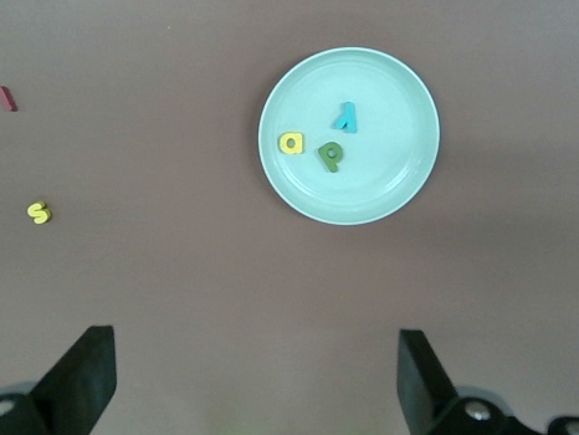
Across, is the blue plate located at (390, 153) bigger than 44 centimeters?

no

